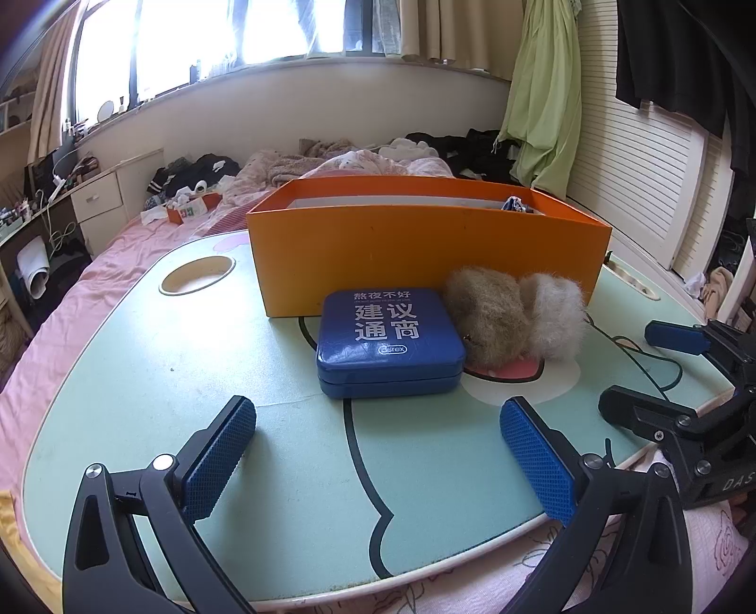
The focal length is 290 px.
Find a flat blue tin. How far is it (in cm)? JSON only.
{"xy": [387, 340], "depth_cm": 13.9}
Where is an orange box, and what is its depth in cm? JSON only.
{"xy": [425, 250], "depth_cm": 16.8}
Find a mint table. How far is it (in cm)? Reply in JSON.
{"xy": [189, 378], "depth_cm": 14.8}
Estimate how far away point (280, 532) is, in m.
0.09
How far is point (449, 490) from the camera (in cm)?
10.2
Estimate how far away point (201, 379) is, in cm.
14.8
